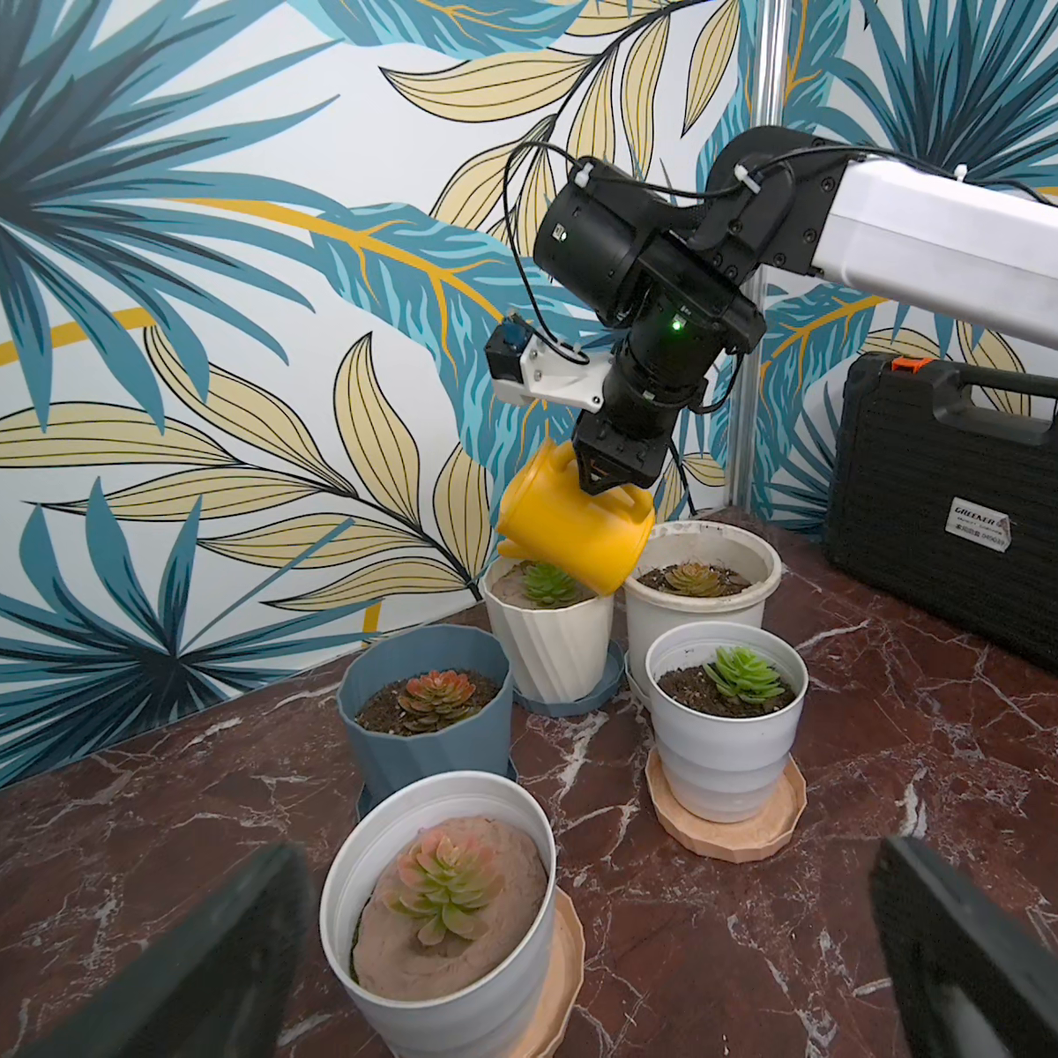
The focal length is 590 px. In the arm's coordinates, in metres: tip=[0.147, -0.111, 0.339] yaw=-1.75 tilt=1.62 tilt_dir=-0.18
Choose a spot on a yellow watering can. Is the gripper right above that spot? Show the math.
Yellow watering can: pixel (574, 536)
Going straight down, the gripper lands: below the picture
Gap right in the picture ≈ -0.011 m
Gap up in the picture ≈ 0.399 m
Picture right, in the arm's axes = (cos(yaw), sin(yaw)) = (cos(-1.75), sin(-1.75)) = (-0.178, -0.984)
Picture up, in the arm's axes = (-sin(yaw), cos(yaw)) = (0.984, -0.178)
Move = gap right × picture right + gap up × picture up = -0.011 × (-0.178, -0.984) + 0.399 × (0.984, -0.178) = (0.395, -0.060) m
Target = tip + move = (0.147, -0.111) + (0.395, -0.060) = (0.542, -0.171) m
Distance to move = √(0.395² + (-0.060)²) = 0.400 m
Lined up (within 0.02 m)? 0.400 ≥ 0.02, so no
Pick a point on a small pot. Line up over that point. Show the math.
Small pot: pixel (728, 733)
Going straight down, the gripper lands: below the picture
Gap right in the picture ≈ 0.104 m
Gap up in the picture ≈ 0.273 m
Picture right, in the arm's axes = (cos(yaw), sin(yaw)) = (cos(-1.75), sin(-1.75)) = (-0.178, -0.984)
Picture up, in the arm's axes = (-sin(yaw), cos(yaw)) = (0.984, -0.178)
Move = gap right × picture right + gap up × picture up = 0.104 × (-0.178, -0.984) + 0.273 × (0.984, -0.178) = (0.250, -0.151) m
Target = tip + move = (0.147, -0.111) + (0.250, -0.151) = (0.397, -0.262) m
Distance to move = √(0.250² + (-0.151)²) = 0.292 m
Lined up before the move (within 0.02 m)? 0.292 ≥ 0.02, so no
